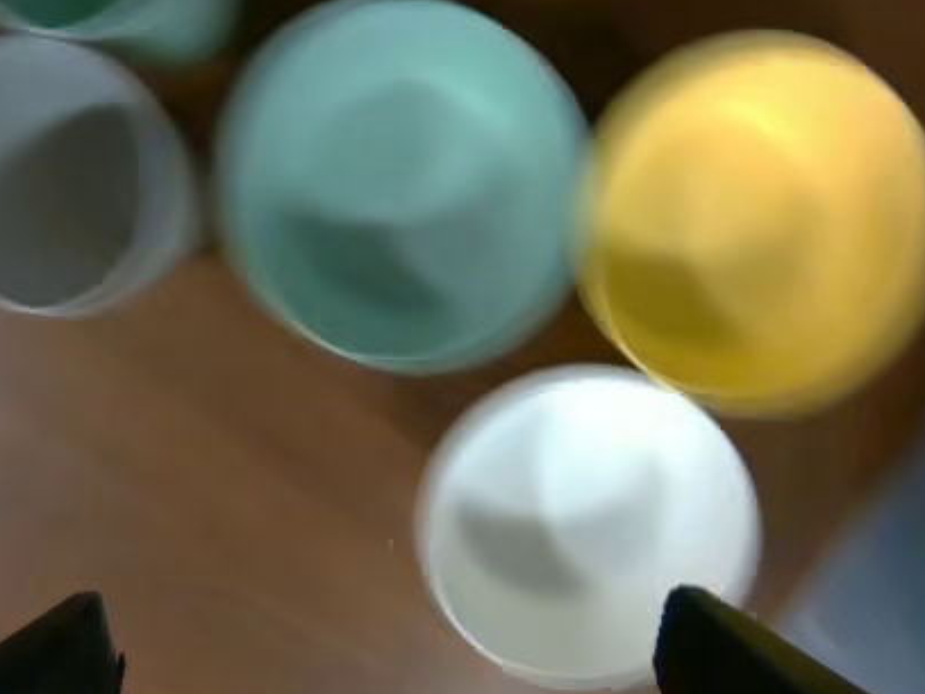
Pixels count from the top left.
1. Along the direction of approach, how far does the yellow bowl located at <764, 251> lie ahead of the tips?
21.5 centimeters
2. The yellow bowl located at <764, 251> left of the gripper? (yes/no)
no
